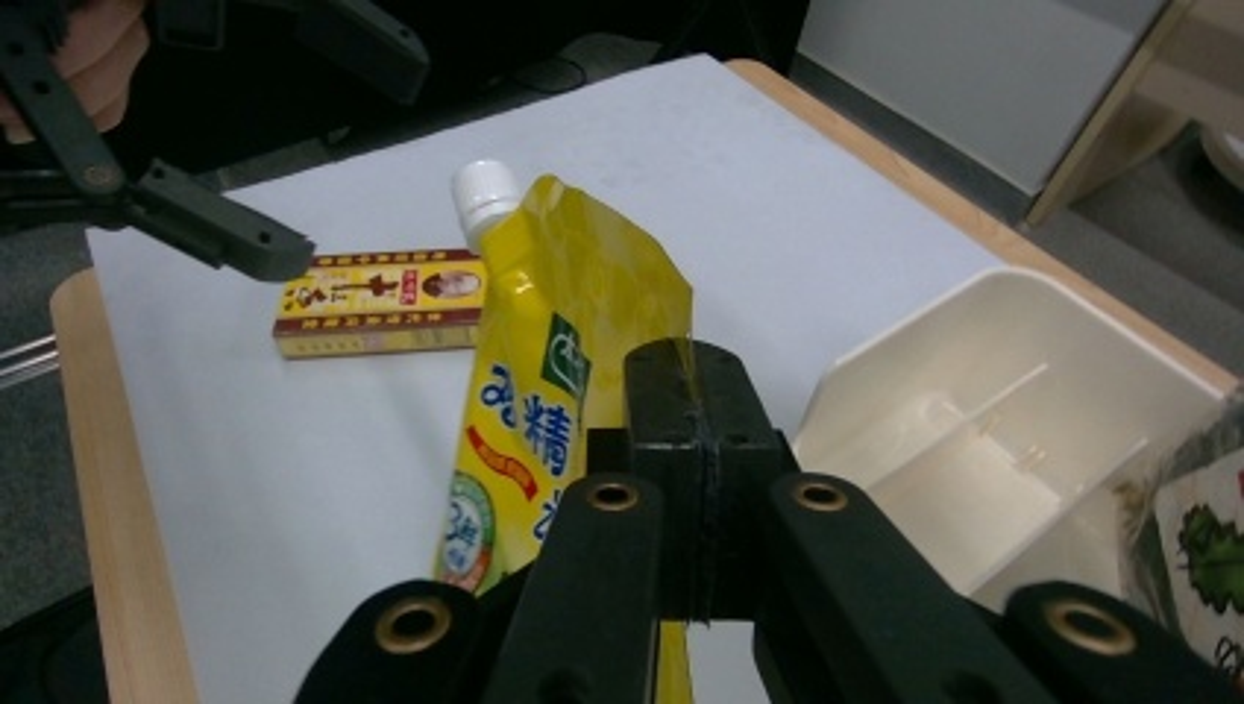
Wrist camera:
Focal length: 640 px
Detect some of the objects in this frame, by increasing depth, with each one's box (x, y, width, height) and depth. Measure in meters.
- white plastic bin: [795, 270, 426, 340]; 0.322 m
- yellow brown box: [273, 249, 214, 109]; 0.348 m

